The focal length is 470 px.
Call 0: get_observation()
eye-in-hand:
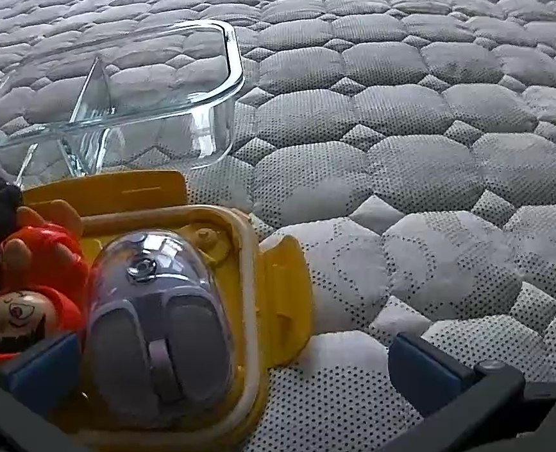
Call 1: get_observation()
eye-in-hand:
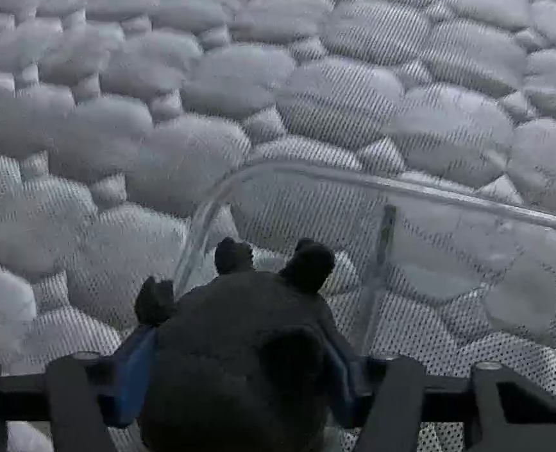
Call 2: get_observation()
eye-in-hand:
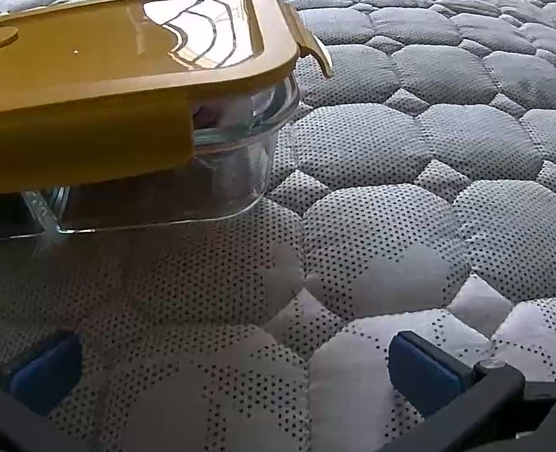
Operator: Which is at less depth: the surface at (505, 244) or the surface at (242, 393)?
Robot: surface at (242, 393)
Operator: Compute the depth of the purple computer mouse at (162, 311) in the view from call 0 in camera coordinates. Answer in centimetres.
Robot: 18.2
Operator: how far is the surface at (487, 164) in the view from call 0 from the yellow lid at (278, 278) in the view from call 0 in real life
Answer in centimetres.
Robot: 15.8
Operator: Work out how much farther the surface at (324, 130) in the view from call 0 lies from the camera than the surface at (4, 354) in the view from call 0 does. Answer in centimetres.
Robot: 15.2
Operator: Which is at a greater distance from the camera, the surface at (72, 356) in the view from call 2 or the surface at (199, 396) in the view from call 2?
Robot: surface at (199, 396) in the view from call 2
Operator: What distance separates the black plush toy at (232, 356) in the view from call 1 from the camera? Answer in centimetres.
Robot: 12.2
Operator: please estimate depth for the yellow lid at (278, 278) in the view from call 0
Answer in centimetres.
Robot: 22.6
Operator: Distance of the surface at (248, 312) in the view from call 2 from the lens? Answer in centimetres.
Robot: 18.0
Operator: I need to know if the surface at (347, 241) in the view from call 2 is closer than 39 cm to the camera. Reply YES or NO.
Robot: YES.
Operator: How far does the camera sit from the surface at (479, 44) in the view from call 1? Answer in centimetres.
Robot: 29.6
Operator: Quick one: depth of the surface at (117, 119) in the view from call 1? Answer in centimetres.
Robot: 30.4
